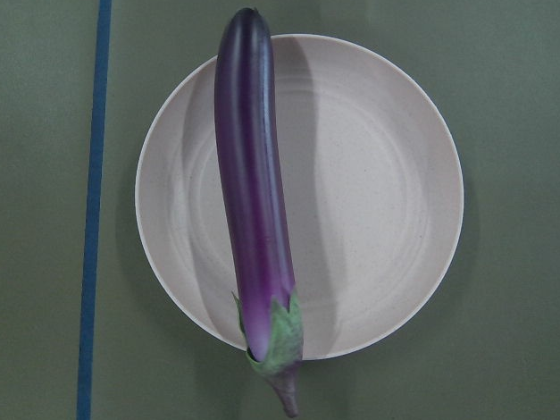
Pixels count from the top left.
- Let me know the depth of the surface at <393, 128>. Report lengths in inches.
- 12.4 in
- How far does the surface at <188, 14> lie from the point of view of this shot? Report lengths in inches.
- 13.1 in
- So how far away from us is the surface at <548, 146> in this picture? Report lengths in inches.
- 12.7 in
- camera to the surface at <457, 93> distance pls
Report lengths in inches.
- 12.9 in
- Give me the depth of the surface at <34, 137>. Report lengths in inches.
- 12.5 in
